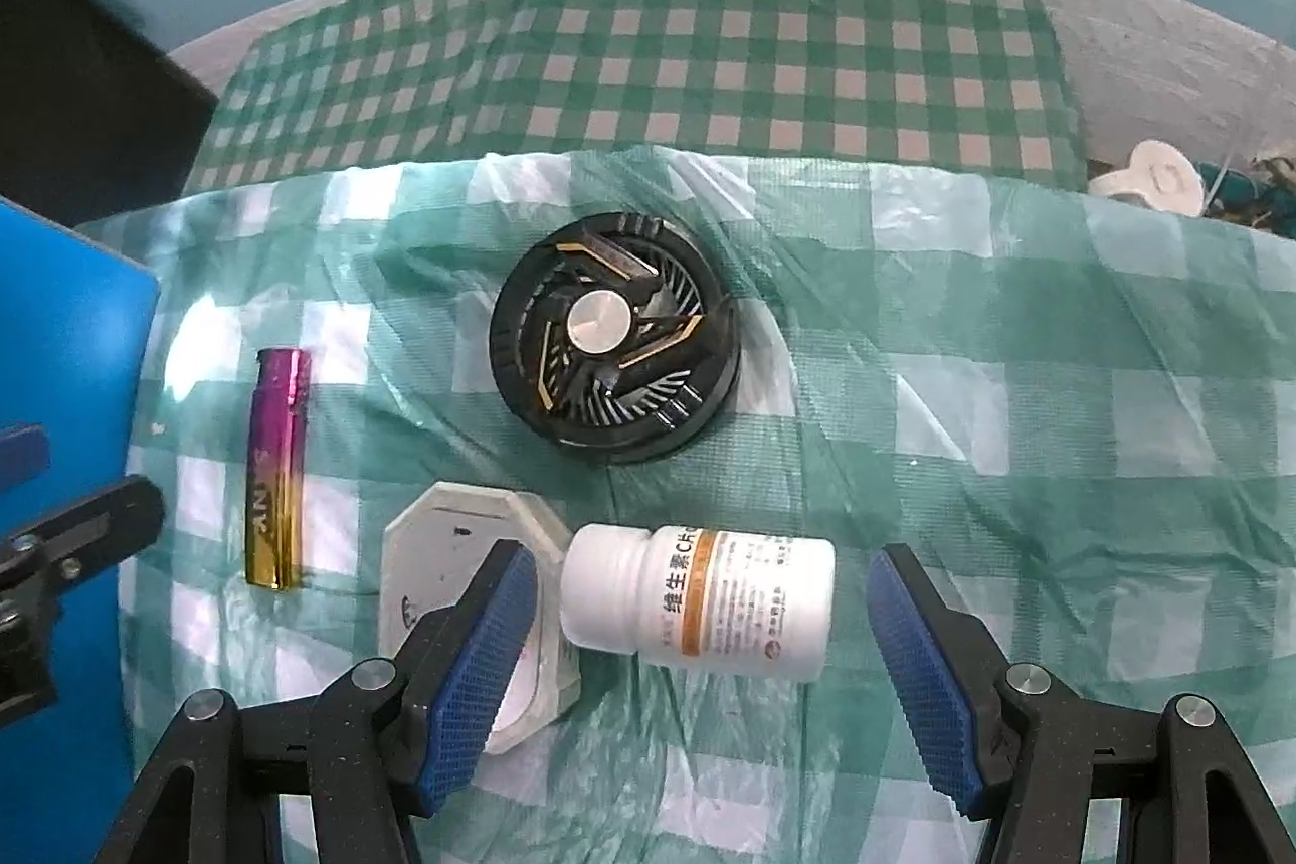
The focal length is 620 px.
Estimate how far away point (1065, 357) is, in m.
0.145
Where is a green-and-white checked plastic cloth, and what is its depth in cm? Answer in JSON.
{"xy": [1164, 448], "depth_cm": 13.6}
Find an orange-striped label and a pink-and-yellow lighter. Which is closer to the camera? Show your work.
Orange-striped label: pixel (695, 592), depth ~ 11.8 cm
Pink-and-yellow lighter: pixel (275, 448), depth ~ 16.3 cm
Comparison: 11.8 < 16.3
Answer: orange-striped label
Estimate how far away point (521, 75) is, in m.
0.566
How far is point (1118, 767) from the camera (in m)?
0.058
